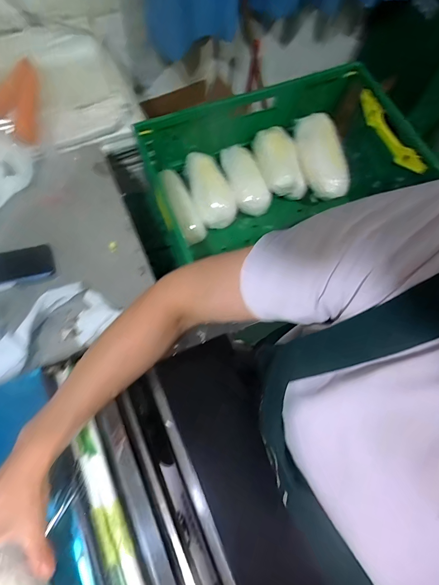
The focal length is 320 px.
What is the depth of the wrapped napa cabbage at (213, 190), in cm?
83.3
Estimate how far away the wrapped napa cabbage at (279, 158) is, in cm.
84.3
